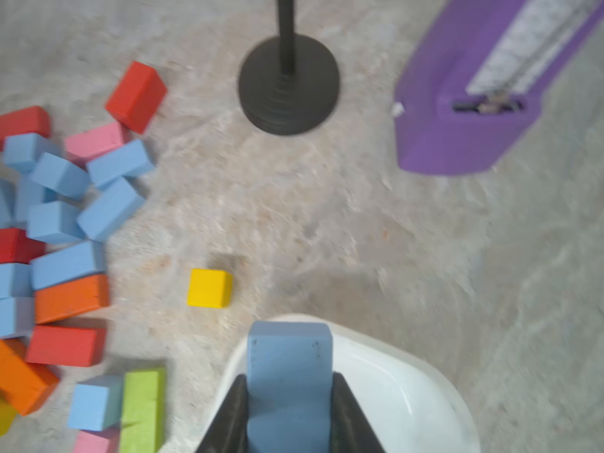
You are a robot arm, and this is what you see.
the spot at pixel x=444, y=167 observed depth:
26.4 centimeters
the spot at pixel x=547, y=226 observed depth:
26.3 centimeters
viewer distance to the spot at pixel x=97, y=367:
22.4 centimeters
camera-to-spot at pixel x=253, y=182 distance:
27.4 centimeters
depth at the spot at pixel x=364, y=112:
29.8 centimeters
